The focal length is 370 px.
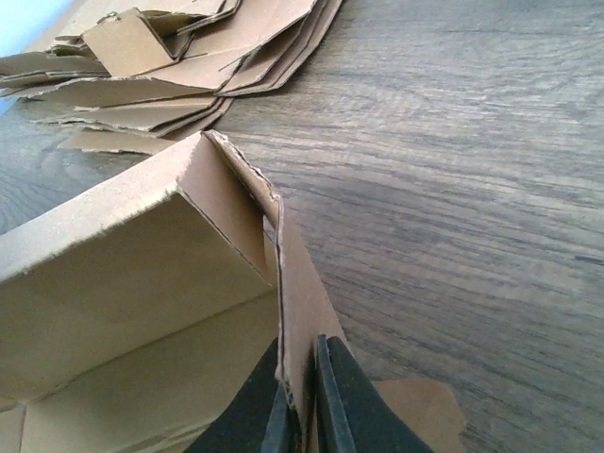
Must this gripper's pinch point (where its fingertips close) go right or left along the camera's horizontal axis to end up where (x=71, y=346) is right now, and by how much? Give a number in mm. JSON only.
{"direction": "left", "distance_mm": 107}

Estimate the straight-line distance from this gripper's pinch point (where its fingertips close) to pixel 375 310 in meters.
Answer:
0.074

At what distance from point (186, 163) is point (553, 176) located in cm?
15.6

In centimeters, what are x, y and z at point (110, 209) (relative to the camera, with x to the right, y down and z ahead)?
(-5.3, -0.5, 10.2)

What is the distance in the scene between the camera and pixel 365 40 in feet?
0.890

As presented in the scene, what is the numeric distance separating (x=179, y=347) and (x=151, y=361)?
0.060 feet

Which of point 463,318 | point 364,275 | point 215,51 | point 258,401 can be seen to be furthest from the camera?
point 215,51

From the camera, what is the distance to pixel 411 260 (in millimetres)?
168

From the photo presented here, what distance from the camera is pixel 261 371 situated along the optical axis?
72mm

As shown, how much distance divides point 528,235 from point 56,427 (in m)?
0.256

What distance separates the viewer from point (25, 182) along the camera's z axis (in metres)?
0.379

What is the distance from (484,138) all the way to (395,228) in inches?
2.62

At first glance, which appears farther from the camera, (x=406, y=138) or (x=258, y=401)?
(x=406, y=138)

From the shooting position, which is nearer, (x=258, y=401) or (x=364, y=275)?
(x=258, y=401)

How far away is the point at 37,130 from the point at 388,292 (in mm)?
478

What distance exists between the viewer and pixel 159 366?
0.192 meters

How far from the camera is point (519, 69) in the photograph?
0.200 metres

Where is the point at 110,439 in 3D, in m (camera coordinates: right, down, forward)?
(-0.096, 0.108, 0.184)

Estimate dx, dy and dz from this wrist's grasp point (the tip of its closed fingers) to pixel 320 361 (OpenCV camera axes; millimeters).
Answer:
(3, -5, -16)

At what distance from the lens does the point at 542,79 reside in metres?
0.191

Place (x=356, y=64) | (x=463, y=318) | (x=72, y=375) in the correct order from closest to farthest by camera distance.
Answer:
(x=463, y=318)
(x=72, y=375)
(x=356, y=64)

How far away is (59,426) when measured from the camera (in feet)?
0.648

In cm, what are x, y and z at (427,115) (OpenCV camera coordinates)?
(7.2, -6.3, 20.9)

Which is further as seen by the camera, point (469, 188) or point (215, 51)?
point (215, 51)

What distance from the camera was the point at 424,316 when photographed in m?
0.153

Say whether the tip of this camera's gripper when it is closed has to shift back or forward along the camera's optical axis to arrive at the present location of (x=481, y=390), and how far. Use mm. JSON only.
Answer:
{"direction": "forward", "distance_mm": 36}

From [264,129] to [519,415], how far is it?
8.55 inches
